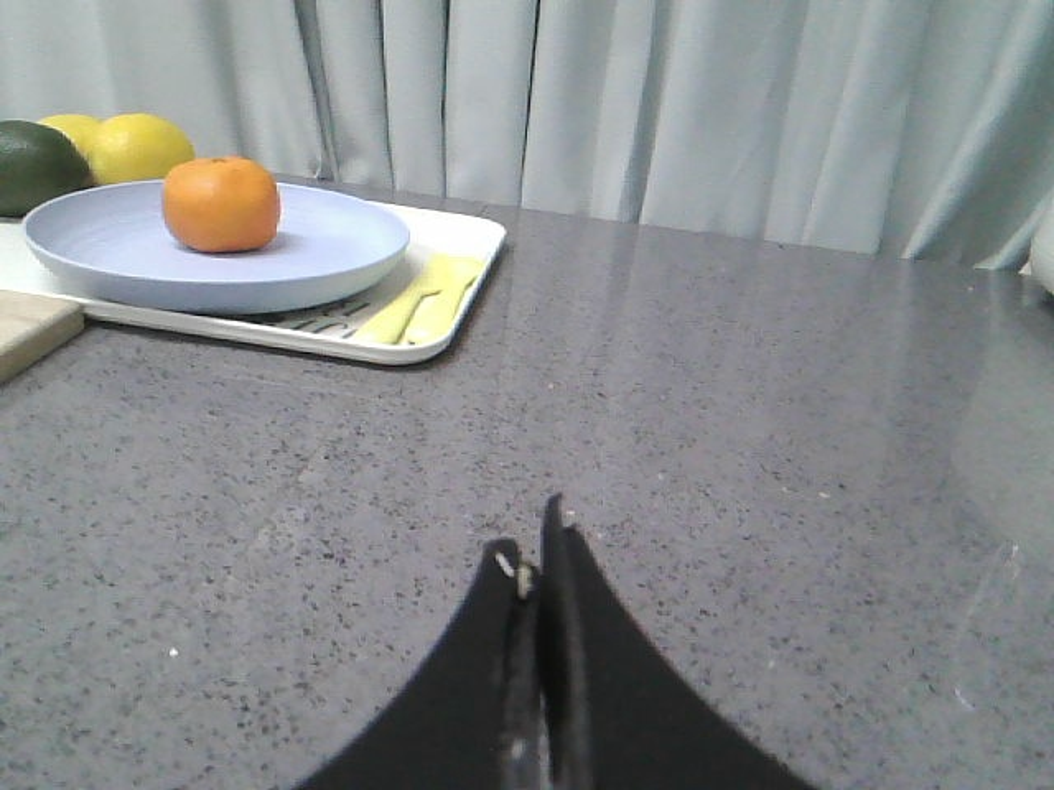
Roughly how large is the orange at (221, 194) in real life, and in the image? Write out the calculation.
Actual size ≈ 5.9 cm
Edge pixels: (221, 157), (221, 250)
Size in pixels = 250 - 157 = 93 px
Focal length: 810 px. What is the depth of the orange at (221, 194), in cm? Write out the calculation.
Distance from the camera = focal length · actual size / size in pixels = 810 · 5.9 / 93 = 51.4 cm
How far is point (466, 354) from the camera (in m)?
0.459
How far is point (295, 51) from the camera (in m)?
0.707
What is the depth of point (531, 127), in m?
0.729
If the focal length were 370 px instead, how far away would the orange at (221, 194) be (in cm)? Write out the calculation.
Distance from the camera = focal length · actual size / size in pixels = 370 · 5.9 / 93 = 23.5 cm
